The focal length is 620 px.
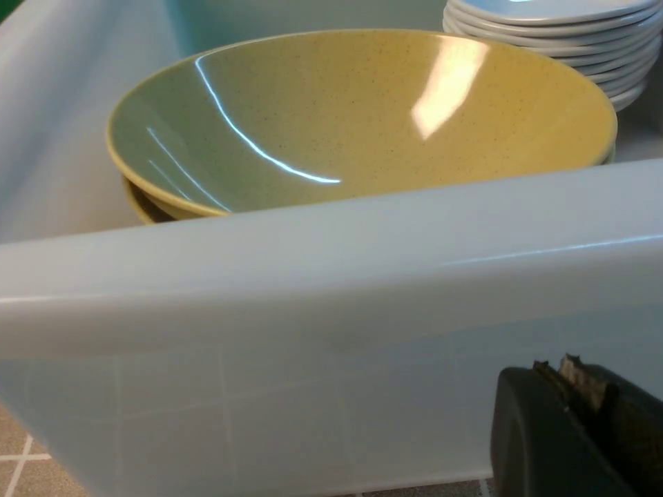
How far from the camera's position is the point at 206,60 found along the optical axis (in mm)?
332

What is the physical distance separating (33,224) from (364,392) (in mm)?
129

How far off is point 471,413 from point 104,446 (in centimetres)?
11.6

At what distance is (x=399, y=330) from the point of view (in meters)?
0.14

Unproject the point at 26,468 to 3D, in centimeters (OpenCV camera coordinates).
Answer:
(-12.9, 9.3, 26.1)

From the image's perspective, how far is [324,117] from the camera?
1.188ft

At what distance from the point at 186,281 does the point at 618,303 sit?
0.309 ft

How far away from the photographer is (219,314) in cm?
13.1

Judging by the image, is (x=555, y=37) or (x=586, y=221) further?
(x=555, y=37)

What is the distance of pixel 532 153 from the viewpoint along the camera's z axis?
30.4 centimetres

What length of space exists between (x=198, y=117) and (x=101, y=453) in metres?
0.18

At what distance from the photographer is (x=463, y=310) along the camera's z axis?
5.36 inches

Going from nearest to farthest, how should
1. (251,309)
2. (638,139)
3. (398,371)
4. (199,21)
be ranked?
(251,309)
(398,371)
(638,139)
(199,21)

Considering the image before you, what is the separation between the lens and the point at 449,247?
13.3 centimetres

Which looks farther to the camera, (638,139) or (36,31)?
(638,139)

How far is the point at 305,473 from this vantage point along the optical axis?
21.8 cm

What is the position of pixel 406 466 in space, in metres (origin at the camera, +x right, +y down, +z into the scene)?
(0.026, 0.077, 0.219)

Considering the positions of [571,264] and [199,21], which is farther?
[199,21]

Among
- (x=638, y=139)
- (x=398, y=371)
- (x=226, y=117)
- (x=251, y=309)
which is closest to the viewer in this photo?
(x=251, y=309)

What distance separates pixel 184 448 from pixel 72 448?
3.5cm

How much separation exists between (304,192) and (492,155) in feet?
0.33

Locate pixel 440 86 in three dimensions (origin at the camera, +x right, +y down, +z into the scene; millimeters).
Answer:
(61, -91, 353)

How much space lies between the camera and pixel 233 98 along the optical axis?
0.34 metres
